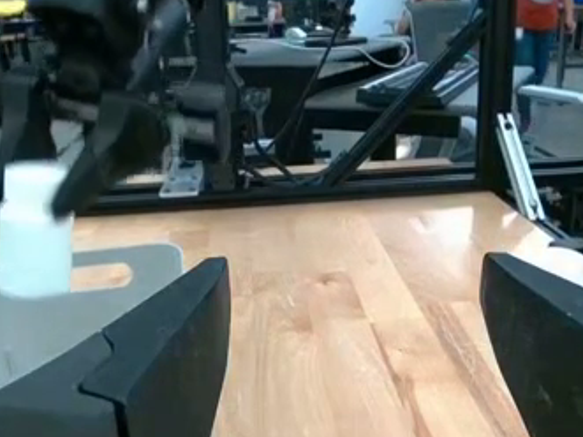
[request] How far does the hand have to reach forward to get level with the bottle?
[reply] About 17.9 centimeters.
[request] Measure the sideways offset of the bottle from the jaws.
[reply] 15.3 centimeters to the left.
